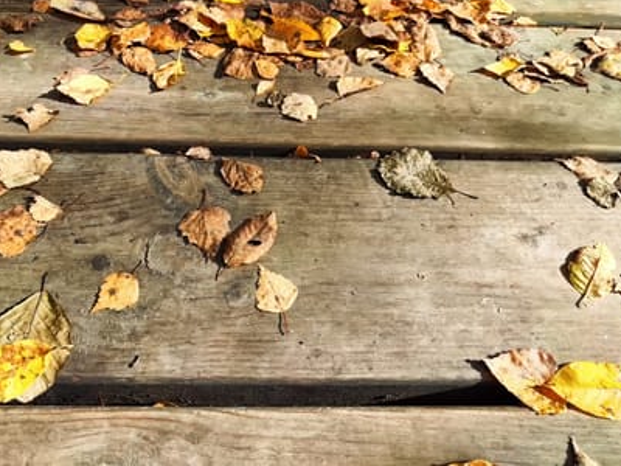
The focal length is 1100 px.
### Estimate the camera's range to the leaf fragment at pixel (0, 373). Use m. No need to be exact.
0.62 m from the camera.

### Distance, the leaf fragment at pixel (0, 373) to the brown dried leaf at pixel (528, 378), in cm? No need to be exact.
They're about 30 cm apart.

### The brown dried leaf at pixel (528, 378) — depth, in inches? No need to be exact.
The camera is 25 in from the brown dried leaf at pixel (528, 378).

